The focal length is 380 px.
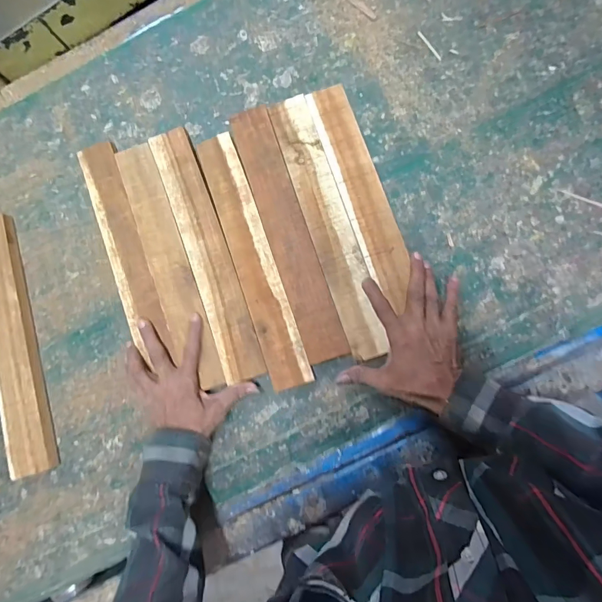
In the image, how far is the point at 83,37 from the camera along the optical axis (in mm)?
634

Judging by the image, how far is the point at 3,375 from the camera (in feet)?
1.671

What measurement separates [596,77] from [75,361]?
81.0 cm

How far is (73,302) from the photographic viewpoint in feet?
1.770

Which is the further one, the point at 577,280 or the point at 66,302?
the point at 66,302

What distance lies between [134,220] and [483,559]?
0.517 m

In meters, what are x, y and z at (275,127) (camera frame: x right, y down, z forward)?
(-0.035, -0.242, 0.510)

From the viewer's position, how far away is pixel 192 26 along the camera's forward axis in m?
0.546

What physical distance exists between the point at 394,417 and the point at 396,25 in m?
0.547

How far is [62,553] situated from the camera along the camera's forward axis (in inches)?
20.30

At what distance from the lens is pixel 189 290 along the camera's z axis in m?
0.508

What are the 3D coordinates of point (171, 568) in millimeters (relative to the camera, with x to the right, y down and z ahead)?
(-128, 261, 393)

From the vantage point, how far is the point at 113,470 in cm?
52.1

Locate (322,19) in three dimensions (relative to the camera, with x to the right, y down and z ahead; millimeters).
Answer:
(31, -417, 533)

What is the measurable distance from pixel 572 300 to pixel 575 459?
215 mm

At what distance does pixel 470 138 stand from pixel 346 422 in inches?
16.31

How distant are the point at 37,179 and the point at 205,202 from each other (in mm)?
270

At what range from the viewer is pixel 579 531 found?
24.9 cm

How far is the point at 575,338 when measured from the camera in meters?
0.490

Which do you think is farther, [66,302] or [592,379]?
[66,302]
